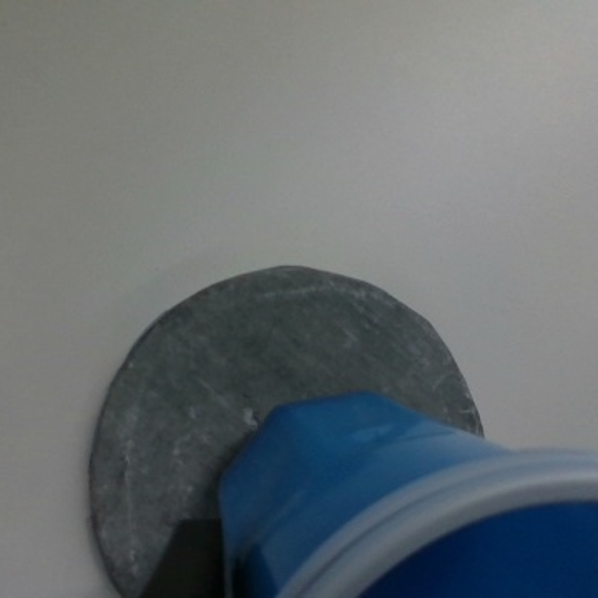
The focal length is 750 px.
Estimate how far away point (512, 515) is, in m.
0.17
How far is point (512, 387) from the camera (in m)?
0.18
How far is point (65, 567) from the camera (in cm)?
16.3
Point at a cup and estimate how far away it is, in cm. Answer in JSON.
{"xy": [454, 497], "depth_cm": 16.2}
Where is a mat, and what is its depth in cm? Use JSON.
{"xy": [238, 382], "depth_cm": 17.2}
